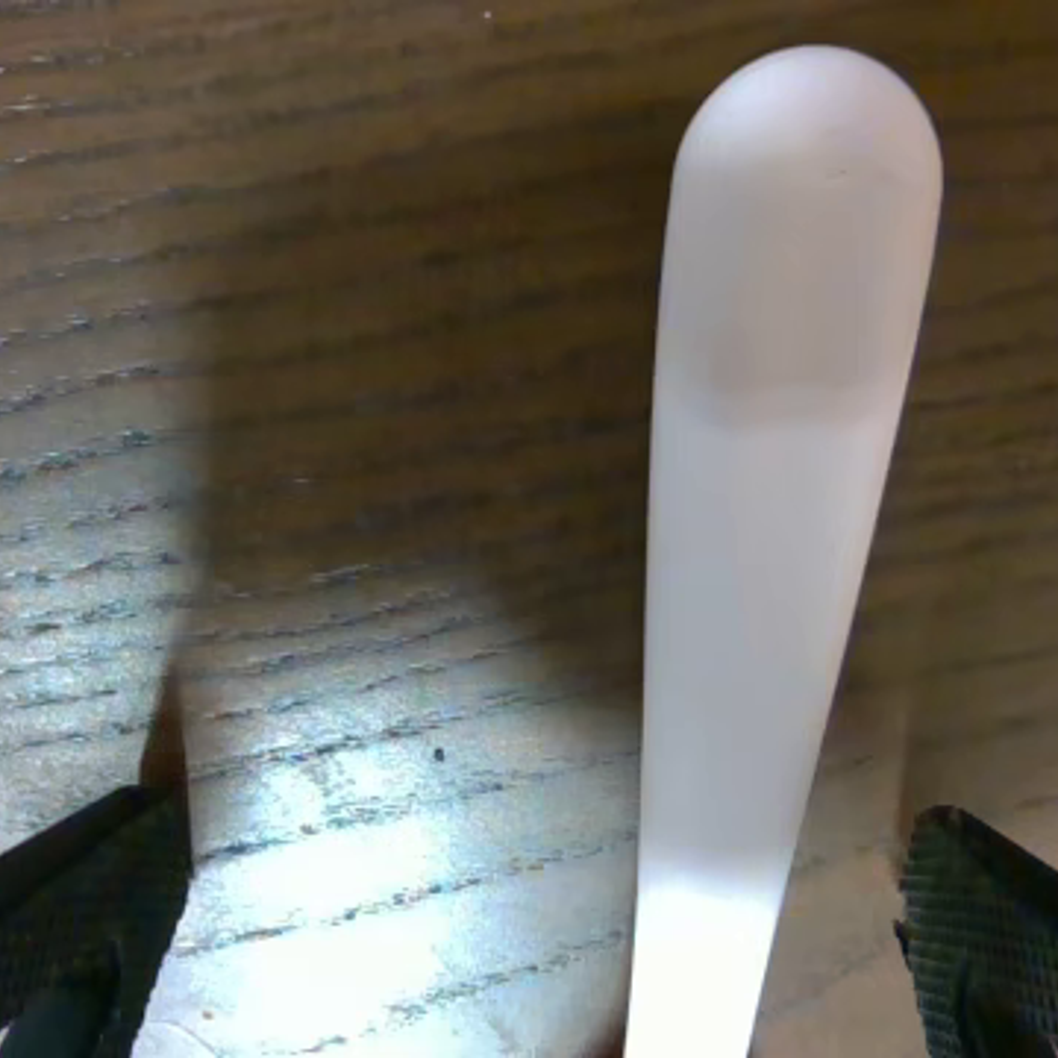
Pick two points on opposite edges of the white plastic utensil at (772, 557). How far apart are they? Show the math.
True span ~ 2.0 cm
Endpoints: (651, 540), (861, 570)
Span in the image = sqrt((861 - 651)**2 + (570 - 540)**2) = 212 px
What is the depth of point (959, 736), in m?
0.098
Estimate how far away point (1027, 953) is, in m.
0.072
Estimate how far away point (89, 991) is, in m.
0.081
